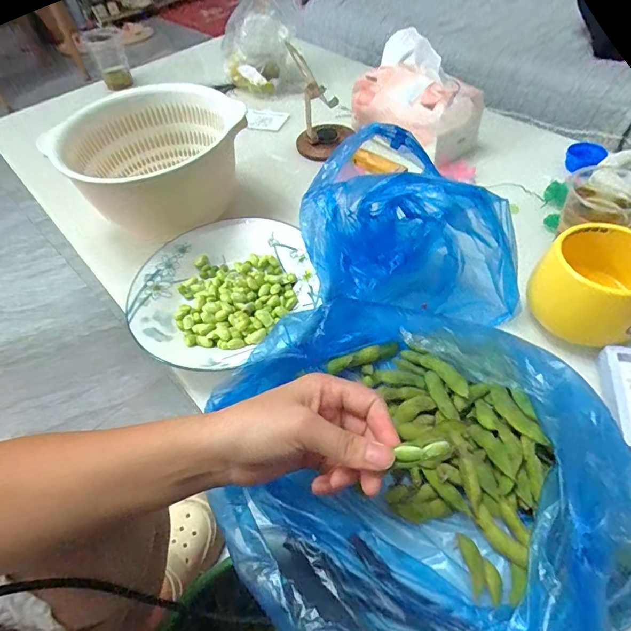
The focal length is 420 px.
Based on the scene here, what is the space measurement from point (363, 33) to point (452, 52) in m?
0.252

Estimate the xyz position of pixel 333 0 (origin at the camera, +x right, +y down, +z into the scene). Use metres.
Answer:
(0.047, -0.829, 1.100)

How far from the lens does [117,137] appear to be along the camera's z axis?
49.4 cm

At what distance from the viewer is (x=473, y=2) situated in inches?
41.06

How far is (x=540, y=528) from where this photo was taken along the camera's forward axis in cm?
24.4

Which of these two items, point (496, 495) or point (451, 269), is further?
point (451, 269)

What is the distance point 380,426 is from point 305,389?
0.053 meters

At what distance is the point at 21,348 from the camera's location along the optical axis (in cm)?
93.0

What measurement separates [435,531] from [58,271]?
3.587 ft

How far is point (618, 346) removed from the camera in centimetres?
34.4

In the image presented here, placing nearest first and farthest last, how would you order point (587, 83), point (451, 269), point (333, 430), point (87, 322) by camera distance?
1. point (333, 430)
2. point (451, 269)
3. point (587, 83)
4. point (87, 322)

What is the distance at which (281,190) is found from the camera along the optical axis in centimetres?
84.3

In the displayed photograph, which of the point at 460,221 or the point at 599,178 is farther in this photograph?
the point at 599,178

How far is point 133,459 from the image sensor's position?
26.0 centimetres

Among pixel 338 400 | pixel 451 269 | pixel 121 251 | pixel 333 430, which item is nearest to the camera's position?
pixel 333 430

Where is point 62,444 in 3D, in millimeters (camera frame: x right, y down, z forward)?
(-168, 86, 277)

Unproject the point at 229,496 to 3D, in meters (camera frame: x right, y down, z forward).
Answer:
(-0.058, 0.122, 0.282)

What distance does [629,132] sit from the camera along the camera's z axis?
2.420 feet

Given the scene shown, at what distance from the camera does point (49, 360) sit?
35.88 inches

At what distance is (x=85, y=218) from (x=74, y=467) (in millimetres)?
311

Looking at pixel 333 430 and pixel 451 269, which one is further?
pixel 451 269

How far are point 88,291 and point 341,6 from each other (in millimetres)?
975

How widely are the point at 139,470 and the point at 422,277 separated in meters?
0.299
